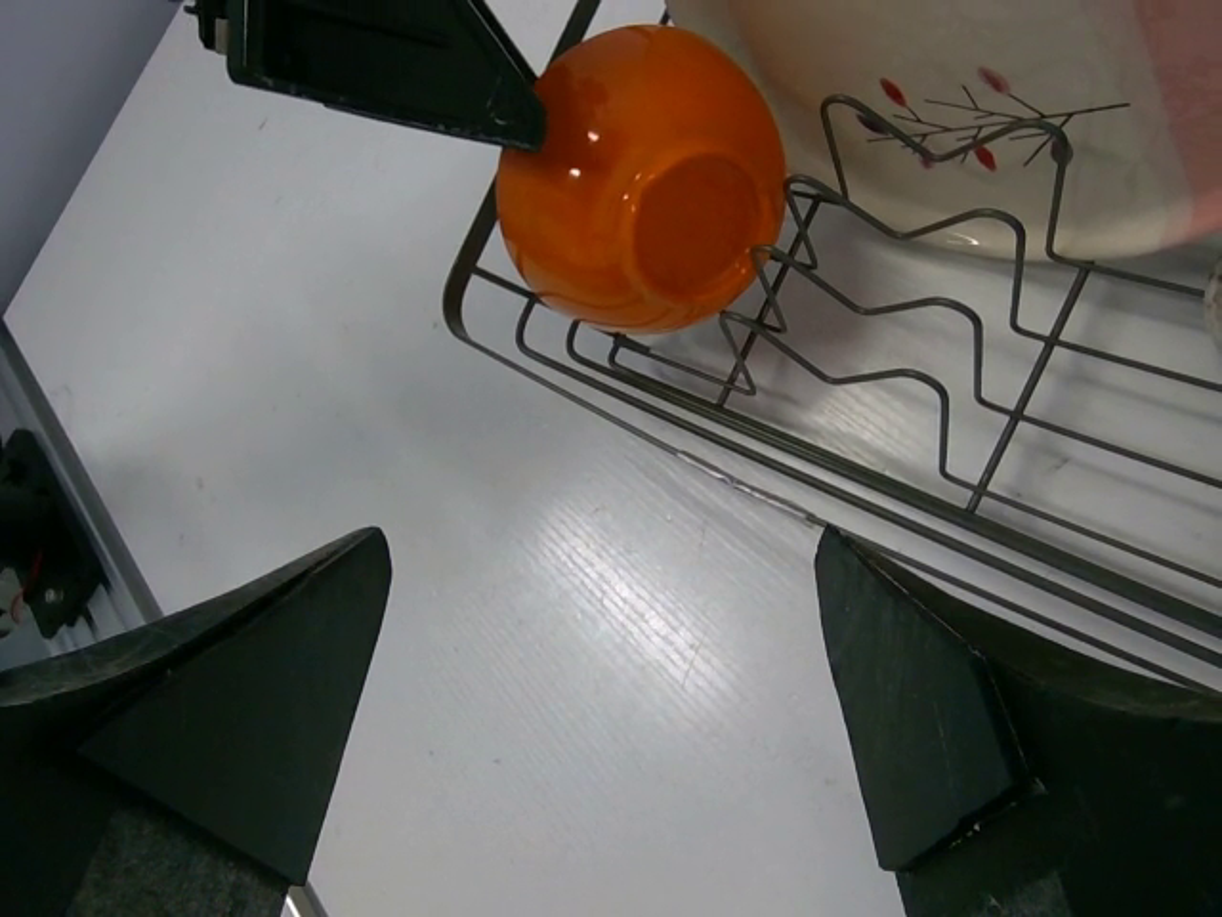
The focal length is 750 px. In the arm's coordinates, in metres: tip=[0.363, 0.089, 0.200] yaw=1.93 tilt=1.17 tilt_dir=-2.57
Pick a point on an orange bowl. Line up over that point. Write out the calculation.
Orange bowl: pixel (638, 211)
Spot straight below the gripper: (826, 598)
Offset right in the picture ≈ -0.025 m
Offset up in the picture ≈ 0.119 m
Picture right, in the arm's axes = (cos(yaw), sin(yaw)) = (cos(1.93), sin(1.93)) = (-0.352, 0.936)
Picture up, in the arm's axes = (-sin(yaw), cos(yaw)) = (-0.936, -0.352)
Move = offset right · picture right + offset up · picture up = -0.025 · (-0.352, 0.936) + 0.119 · (-0.936, -0.352) = (-0.103, -0.065) m
New position = tip + move = (0.363, 0.089) + (-0.103, -0.065) = (0.260, 0.024) m
Distance to move = √((-0.103)² + (-0.065)²) = 0.122 m
Lined up before moving (within 0.02 m)? 0.122 ≥ 0.02, so no
